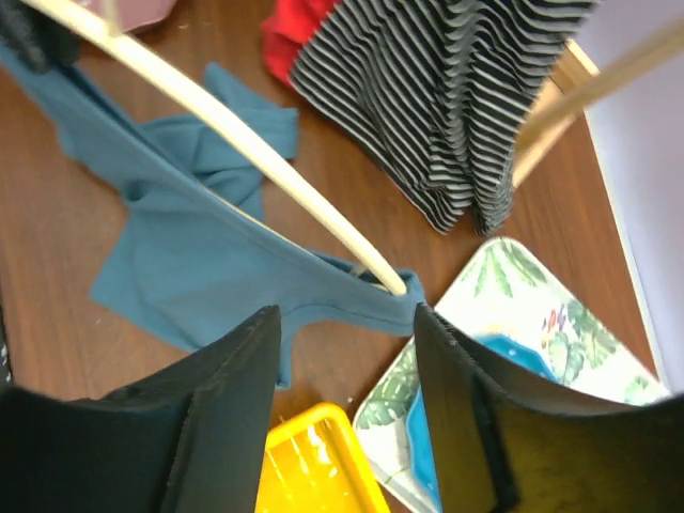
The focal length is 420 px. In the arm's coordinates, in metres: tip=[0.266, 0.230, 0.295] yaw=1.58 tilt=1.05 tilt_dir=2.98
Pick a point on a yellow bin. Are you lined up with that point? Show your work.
Yellow bin: at (316, 469)
Going straight down, the gripper lands at: (266, 322)
Offset right in the picture: about 0.052 m
Offset up in the picture: about -0.144 m
Picture right, in the arm's axes = (cos(yaw), sin(yaw)) = (cos(1.58), sin(1.58)) = (-0.009, 1.000)
Picture up, in the arm's axes = (-sin(yaw), cos(yaw)) = (-1.000, -0.009)
Move = offset right * picture right + offset up * picture up = 0.052 * (-0.009, 1.000) + (-0.144) * (-1.000, -0.009) = (0.144, 0.053) m
Target = tip + move = (0.266, 0.230) + (0.144, 0.053) = (0.410, 0.283) m
Distance to move = sqrt(0.144^2 + 0.053^2) = 0.153 m
Lined up (within 0.02 m)? 0.153 >= 0.02, so no
